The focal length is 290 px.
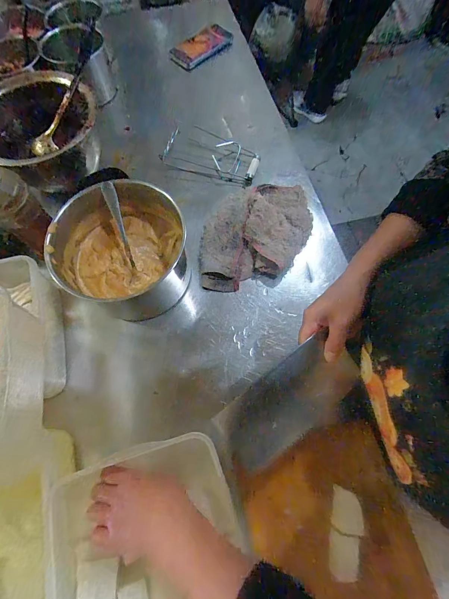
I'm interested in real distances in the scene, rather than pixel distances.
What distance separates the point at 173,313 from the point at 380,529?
1.380ft

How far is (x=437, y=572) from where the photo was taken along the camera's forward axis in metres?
0.35

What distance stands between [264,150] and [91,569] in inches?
29.93

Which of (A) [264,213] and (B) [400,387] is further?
(A) [264,213]

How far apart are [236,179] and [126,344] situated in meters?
0.38

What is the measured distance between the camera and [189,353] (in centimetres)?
46.7

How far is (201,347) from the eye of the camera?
469 mm

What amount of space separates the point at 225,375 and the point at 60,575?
28.7 cm

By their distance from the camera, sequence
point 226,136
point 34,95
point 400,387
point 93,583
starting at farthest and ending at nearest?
point 226,136 → point 34,95 → point 93,583 → point 400,387

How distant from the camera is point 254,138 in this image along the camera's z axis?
645mm

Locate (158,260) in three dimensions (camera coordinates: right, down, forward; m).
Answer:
(-0.113, -0.066, 0.495)

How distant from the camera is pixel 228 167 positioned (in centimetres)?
60.0

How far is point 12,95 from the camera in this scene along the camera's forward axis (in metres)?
0.50

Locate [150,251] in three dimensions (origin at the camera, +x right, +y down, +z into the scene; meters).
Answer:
(-0.127, -0.082, 0.496)

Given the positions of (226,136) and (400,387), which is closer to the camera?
(400,387)

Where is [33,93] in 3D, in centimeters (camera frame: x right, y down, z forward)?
(-34.2, -36.9, 51.5)

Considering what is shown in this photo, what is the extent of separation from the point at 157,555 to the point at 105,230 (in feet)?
1.47

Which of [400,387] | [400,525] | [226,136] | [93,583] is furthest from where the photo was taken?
[226,136]

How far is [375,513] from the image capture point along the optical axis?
0.39 metres

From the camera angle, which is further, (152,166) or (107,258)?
(152,166)

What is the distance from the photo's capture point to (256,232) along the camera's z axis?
1.612 feet

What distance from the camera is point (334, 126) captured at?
522 millimetres

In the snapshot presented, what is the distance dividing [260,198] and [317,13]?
23.4 cm
